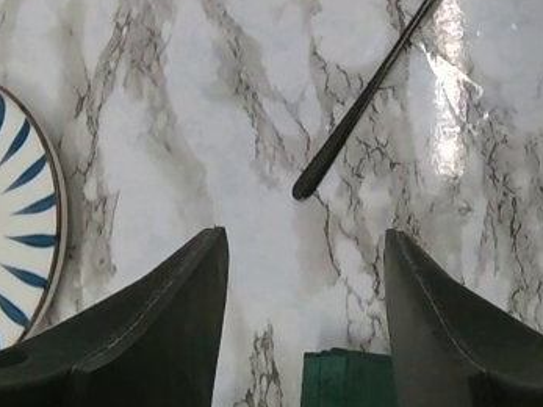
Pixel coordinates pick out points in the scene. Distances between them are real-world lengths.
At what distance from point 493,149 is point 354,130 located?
0.236ft

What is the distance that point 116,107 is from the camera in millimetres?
374

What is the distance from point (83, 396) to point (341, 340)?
0.850 feet

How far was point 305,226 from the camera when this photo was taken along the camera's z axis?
326mm

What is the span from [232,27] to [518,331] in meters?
0.297

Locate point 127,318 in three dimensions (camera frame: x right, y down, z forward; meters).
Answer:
(-0.021, 0.017, 0.094)

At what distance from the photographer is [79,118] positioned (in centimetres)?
38.3

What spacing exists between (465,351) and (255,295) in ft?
0.855

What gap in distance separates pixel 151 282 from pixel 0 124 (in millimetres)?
324

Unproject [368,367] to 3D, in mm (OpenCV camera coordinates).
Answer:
(45, 76, 286)

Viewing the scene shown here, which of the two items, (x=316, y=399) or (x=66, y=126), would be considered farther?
(x=66, y=126)

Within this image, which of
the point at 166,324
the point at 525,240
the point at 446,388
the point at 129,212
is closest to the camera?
the point at 446,388

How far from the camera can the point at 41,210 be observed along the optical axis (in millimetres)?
376

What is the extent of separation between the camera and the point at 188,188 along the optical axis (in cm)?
35.3

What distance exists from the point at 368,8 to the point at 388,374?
0.188 metres

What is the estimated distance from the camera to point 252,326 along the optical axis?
0.333 m

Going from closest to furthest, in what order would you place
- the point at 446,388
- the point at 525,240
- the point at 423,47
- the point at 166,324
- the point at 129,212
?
the point at 446,388 < the point at 166,324 < the point at 525,240 < the point at 423,47 < the point at 129,212

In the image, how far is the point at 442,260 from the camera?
0.299 meters

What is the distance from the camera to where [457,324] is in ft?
0.287

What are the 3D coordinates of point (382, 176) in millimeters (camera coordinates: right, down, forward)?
(58, -14, 313)

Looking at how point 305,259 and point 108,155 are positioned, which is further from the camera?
point 108,155

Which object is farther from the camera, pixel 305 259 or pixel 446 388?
pixel 305 259

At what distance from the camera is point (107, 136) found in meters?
0.375
